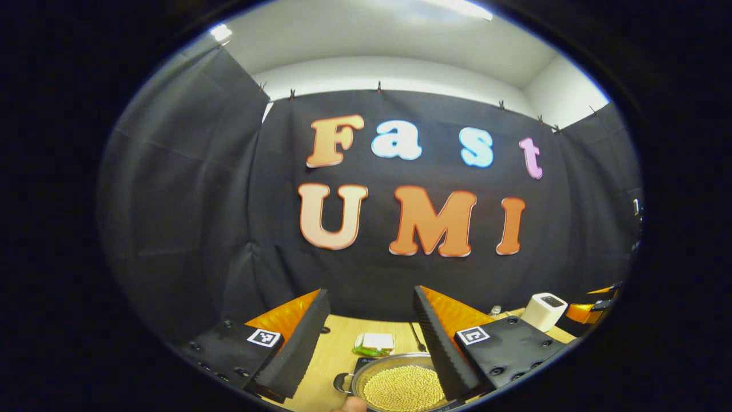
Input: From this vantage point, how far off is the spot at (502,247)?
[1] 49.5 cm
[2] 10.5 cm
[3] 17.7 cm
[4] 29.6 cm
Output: 1
